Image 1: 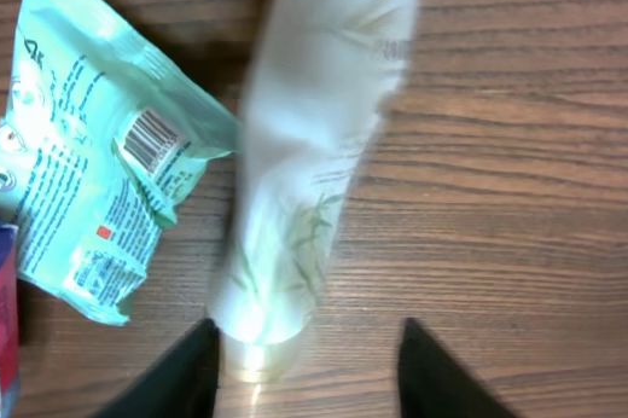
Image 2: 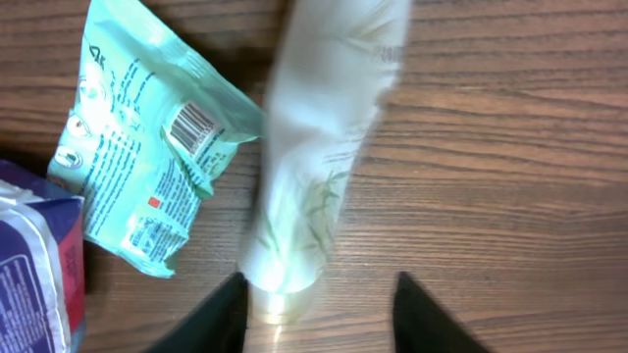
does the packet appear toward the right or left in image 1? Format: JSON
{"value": "left"}

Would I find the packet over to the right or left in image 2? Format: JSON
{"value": "left"}

